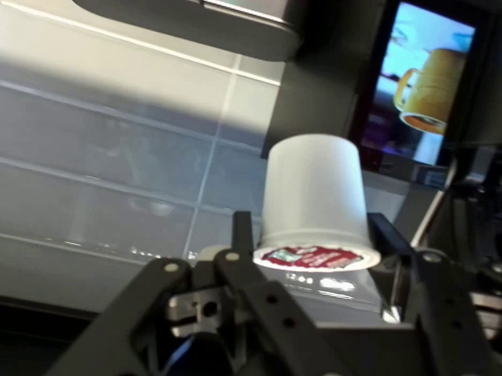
Ranking the tiled backsplash and the coffee pod by distance from the camera, which comes out farther?
=> The tiled backsplash
Is the coffee pod more than 2 cm in width? Return a boolean.
=> True
What's the span of the coffee pod along its longest direction?
=> 5.9 cm
Now find how far the tiled backsplash near x=77, y=167 is from the coffee pod near x=315, y=231.
=> 49.6 cm
